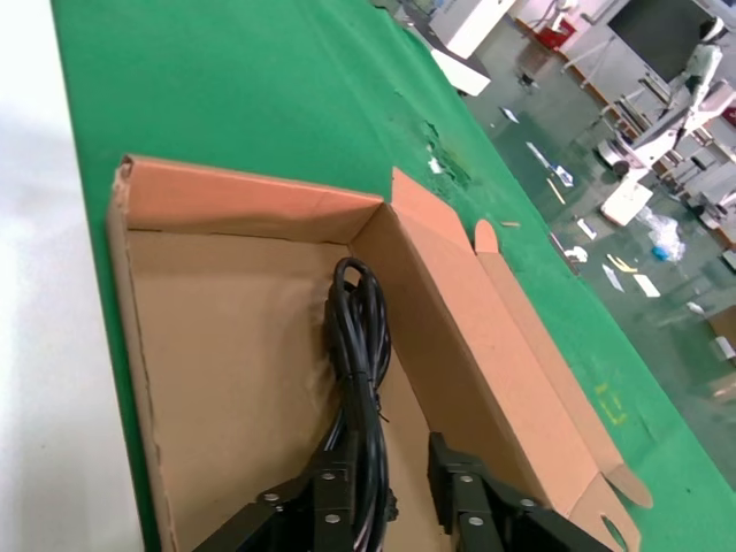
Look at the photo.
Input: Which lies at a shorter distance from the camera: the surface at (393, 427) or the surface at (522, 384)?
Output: the surface at (393, 427)
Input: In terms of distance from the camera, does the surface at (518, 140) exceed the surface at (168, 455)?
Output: yep
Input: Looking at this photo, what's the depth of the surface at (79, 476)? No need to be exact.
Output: ~17 centimeters
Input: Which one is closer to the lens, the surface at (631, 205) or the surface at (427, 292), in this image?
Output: the surface at (427, 292)
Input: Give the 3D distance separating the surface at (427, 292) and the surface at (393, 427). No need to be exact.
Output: ~9 centimeters
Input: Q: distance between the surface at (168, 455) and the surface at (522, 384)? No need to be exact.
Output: ~25 centimeters
